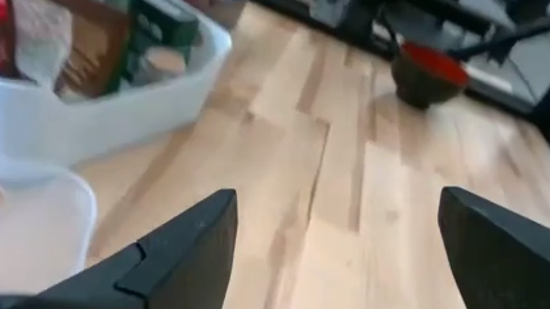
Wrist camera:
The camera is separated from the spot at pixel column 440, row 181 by 459 millimetres.
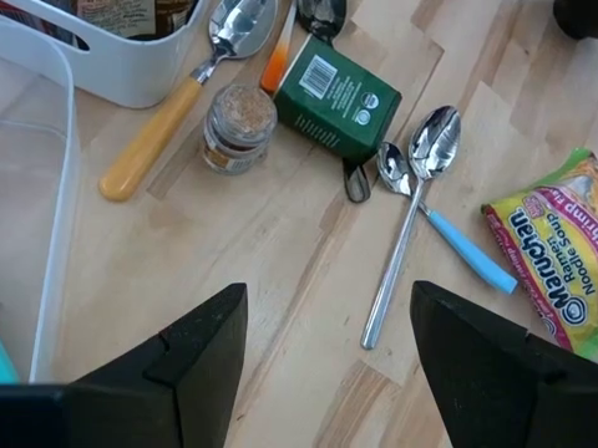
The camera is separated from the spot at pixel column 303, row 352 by 264 millimetres.
